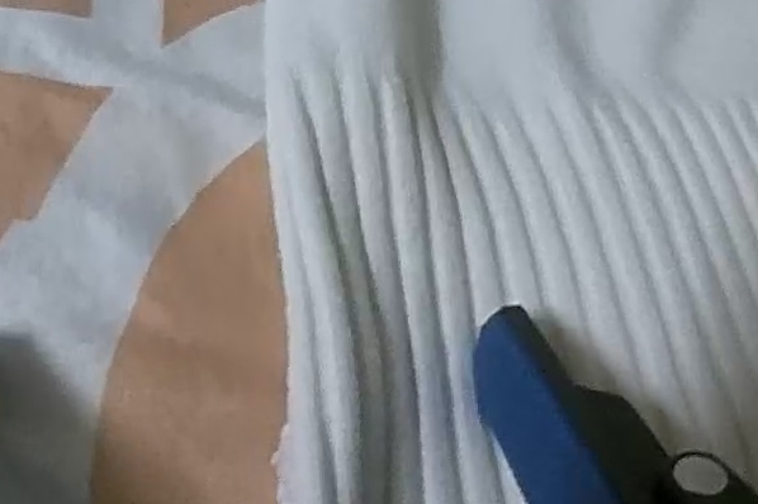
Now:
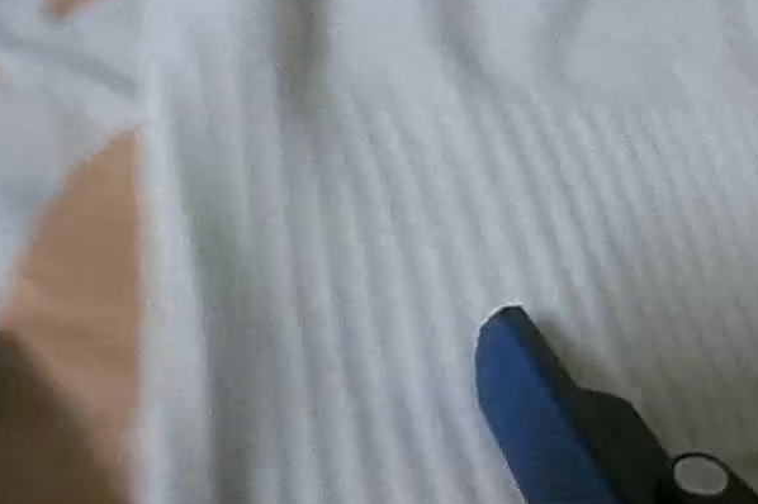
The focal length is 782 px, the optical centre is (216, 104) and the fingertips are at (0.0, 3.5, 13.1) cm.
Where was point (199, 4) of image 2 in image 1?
[317, 19]
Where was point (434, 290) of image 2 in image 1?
[555, 301]
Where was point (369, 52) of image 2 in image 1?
[486, 63]
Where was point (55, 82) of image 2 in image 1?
[174, 103]
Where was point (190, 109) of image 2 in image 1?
[316, 126]
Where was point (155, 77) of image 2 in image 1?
[279, 95]
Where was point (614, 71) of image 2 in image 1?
[721, 73]
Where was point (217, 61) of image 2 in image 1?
[339, 76]
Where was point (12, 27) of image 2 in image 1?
[126, 47]
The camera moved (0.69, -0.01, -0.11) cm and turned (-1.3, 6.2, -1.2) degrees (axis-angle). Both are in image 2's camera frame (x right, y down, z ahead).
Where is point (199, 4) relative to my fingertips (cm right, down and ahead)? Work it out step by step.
Same point in image 1: (317, 19)
Lens distortion: small
With the camera's turn undone = (317, 19) rotated by (1.3, -6.2, 1.2) degrees = (234, 3)
Disparity in x = 234 - 199 = 35 px
Pixels from centre = 234 - 216 = 18 px
Depth = (focal length · move right - pixels from centre · move ahead) / disparity = (782 · 0.69 - 18 · (-0.11)) / 35 = (539.58 - (-1.98)) / 35 = 541.56 / 35 = 15.5 cm
Right of the camera = (x - centre x) · depth / focal length = (199 - 216) · 15.5 / 782 = -0.3 cm
Down from the camera = (y - centre y) · depth / focal length = (4 - 104) · 15.5 / 782 = -2.0 cm
Offset = (right, down, depth) - fingertips = (-0.3, -2.0, 15.5) - (0.0, 3.5, 13.1) = (-0.3, -5.5, 2.4) cm
Between the fingers? no
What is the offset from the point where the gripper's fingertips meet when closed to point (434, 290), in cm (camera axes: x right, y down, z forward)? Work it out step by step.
Same point in image 1: (555, 301)
Lens distortion: too large to triangulate
Estimated depth ≈ 12.6 cm
Right of the camera ≈ 3.7 cm
Down from the camera ≈ 3.1 cm
Offset = (right, down, depth) - fingertips = (3.7, 3.1, 12.6) - (0.0, 3.5, 13.1) = (3.7, -0.4, -0.5) cm
Between the fingers? maybe
